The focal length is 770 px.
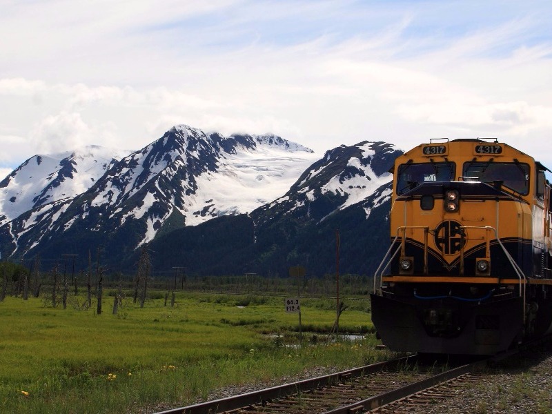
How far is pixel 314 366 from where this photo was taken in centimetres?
2062

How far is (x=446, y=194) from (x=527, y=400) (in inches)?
257

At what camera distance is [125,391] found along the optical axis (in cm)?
1616

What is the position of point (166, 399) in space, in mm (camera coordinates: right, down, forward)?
(-2124, 3745, 15031)

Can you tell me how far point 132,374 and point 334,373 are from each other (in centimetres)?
700

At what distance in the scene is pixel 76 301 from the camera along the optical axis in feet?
261

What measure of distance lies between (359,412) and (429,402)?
1.95m

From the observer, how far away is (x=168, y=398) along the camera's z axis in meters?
15.1

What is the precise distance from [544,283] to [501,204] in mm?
3696

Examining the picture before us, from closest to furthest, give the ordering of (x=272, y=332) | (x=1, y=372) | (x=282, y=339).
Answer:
1. (x=1, y=372)
2. (x=282, y=339)
3. (x=272, y=332)

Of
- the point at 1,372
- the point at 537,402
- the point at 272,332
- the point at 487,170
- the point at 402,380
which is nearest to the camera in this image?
the point at 537,402

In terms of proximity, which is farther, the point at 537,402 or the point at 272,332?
the point at 272,332

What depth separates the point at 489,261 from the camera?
750 inches

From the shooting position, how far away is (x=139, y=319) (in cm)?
6019

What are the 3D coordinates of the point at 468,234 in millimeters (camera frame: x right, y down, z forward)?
(4878, 707, 19578)

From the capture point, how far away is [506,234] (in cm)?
1945

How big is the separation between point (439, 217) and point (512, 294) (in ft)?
8.59

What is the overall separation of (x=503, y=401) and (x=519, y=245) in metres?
6.47

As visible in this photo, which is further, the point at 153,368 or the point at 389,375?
the point at 153,368

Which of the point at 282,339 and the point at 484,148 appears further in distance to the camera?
the point at 282,339

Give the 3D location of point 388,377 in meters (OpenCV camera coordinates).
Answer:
(2.53, 3.84, 17.47)

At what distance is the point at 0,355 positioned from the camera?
30172mm

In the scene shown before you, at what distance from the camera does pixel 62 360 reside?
93.6ft
